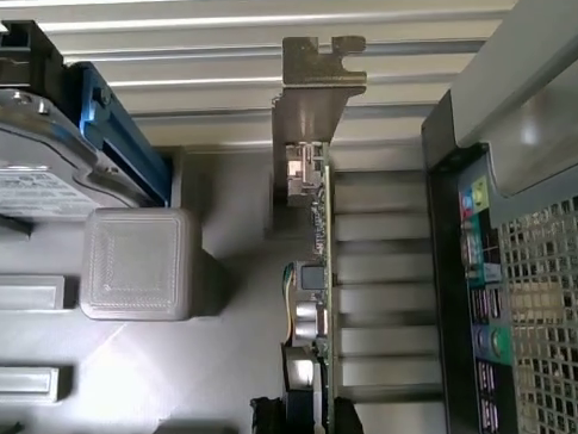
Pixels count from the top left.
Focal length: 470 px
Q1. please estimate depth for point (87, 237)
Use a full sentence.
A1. The depth of point (87, 237) is 4.6 inches.

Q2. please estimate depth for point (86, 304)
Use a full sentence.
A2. The depth of point (86, 304) is 4.5 inches.

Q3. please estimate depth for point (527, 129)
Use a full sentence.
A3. The depth of point (527, 129) is 8.3 inches.

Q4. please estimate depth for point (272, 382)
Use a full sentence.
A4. The depth of point (272, 382) is 9.7 inches.

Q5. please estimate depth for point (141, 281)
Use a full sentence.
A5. The depth of point (141, 281) is 4.5 inches.

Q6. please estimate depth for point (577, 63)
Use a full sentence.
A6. The depth of point (577, 63) is 6.0 inches.

